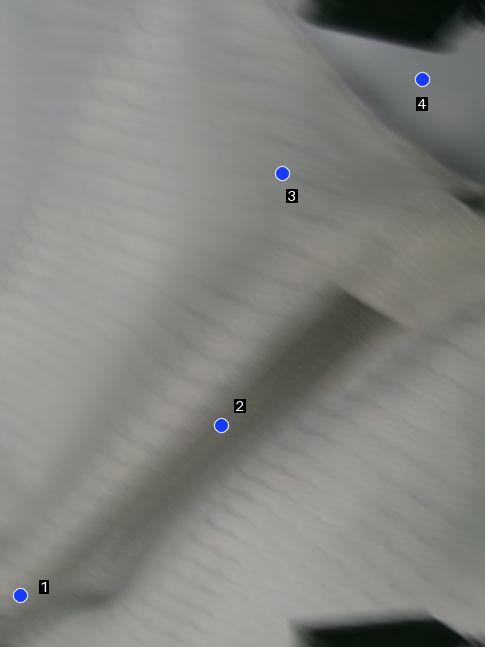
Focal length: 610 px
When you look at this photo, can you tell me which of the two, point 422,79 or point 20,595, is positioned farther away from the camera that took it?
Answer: point 20,595
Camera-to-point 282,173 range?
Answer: approx. 13 centimetres
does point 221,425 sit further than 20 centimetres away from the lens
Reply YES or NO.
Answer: NO
